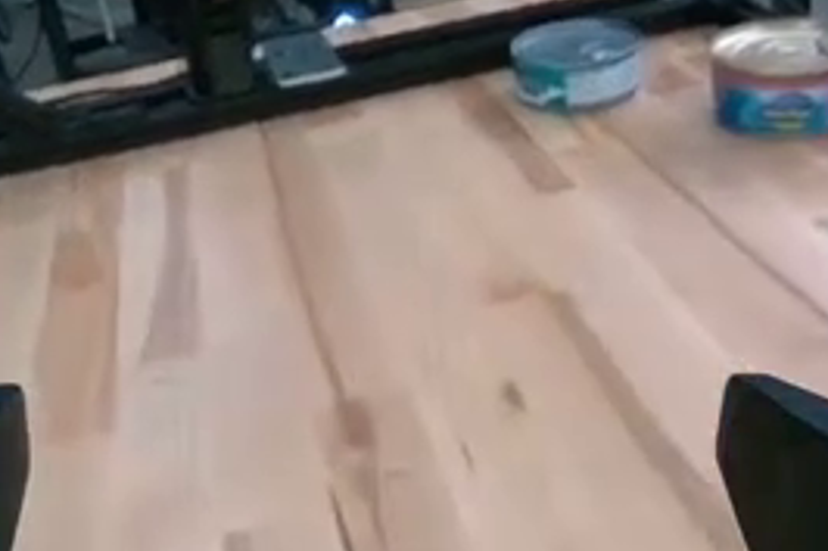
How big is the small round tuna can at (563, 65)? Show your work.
Real size ≈ 7.9 cm
Edges: (515, 65), (639, 65)
Size in the image = 639 − 515 = 124 px
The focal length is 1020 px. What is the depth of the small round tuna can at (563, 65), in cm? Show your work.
Depth = focal length × real size ÷ size in the image = 1020 × 7.9 ÷ 124 = 65.0 cm
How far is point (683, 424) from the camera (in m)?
0.40
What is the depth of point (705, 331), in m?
0.44
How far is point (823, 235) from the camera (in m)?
0.49
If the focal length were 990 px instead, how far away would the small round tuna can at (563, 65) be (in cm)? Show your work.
Depth = focal length × real size ÷ size in the image = 990 × 7.9 ÷ 124 = 63.1 cm
